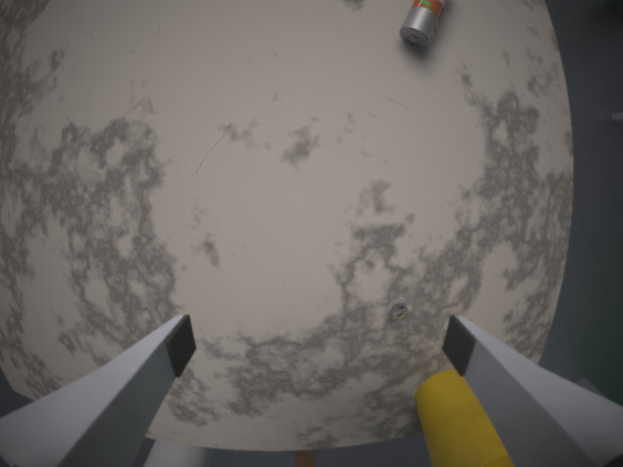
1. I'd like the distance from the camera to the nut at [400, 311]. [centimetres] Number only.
19.0
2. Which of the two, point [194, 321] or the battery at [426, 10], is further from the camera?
point [194, 321]
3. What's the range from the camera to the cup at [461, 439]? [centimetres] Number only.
13.3
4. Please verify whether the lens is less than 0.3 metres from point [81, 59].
Yes.
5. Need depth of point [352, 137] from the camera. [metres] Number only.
0.166
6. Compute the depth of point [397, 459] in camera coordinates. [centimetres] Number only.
126.3
